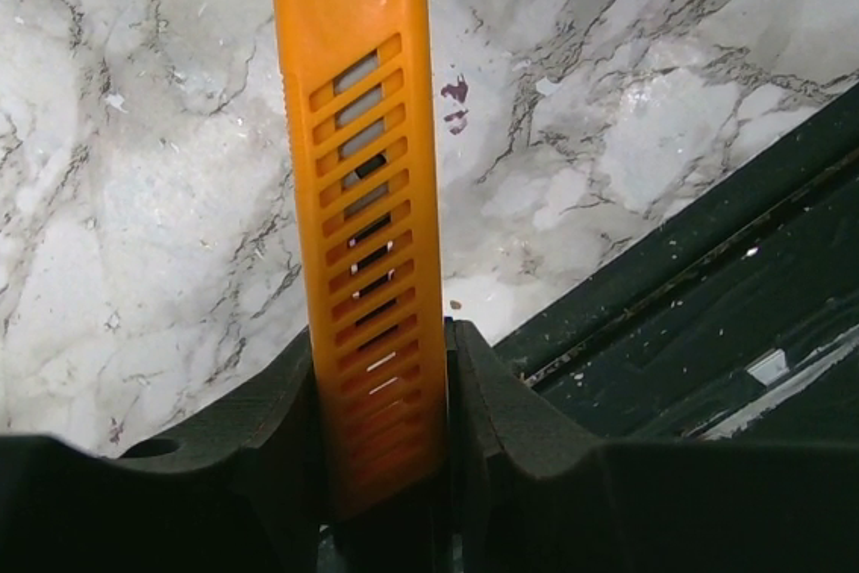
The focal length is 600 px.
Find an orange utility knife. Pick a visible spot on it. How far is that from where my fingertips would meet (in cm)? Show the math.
Where the fingertips would meet: at (394, 334), depth: about 14.9 cm
Orange utility knife: at (350, 2), depth: about 7.8 cm
Ahead = object depth - fingertip depth = 7.8 - 14.9 = -7.1 cm
Right of the fingertips: about -0.3 cm
Down from the fingertips: about -5.2 cm
Distance = sqrt(ahead^2 + right^2 + down^2) = sqrt((-7.1)^2 + (-0.3)^2 + (-5.2)^2) = 8.8 cm
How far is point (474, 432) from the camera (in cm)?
7.9
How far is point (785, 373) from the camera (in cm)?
25.6
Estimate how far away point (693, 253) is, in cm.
24.4
